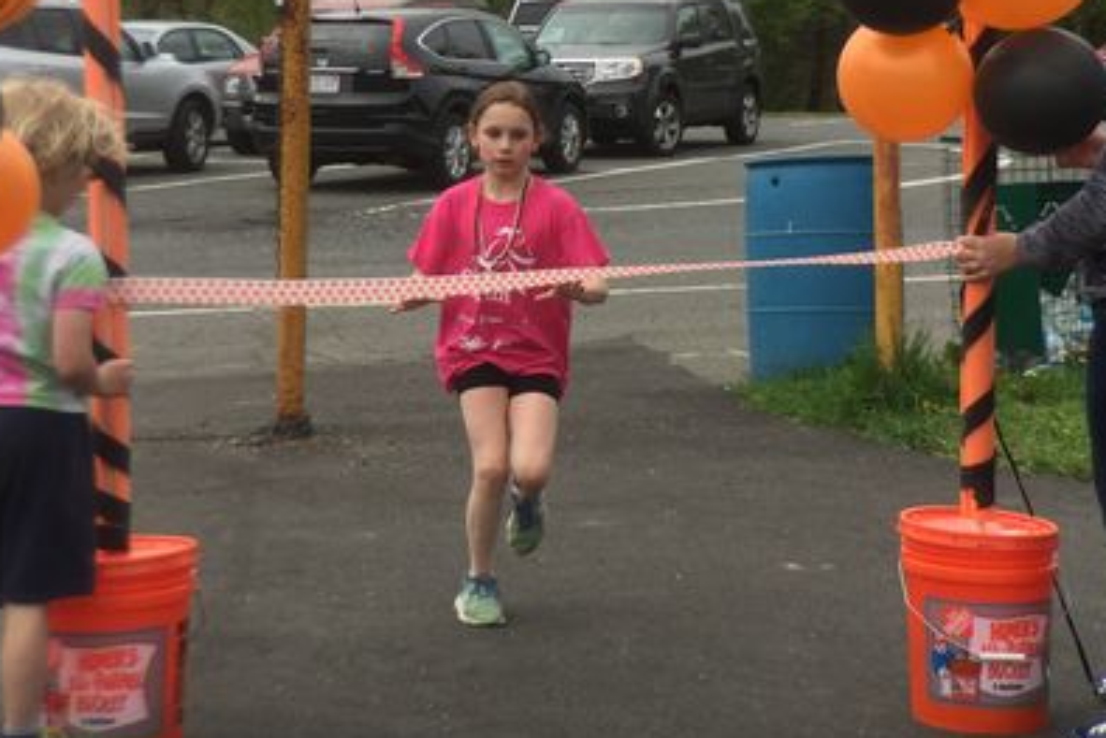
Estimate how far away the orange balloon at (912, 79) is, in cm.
444.1
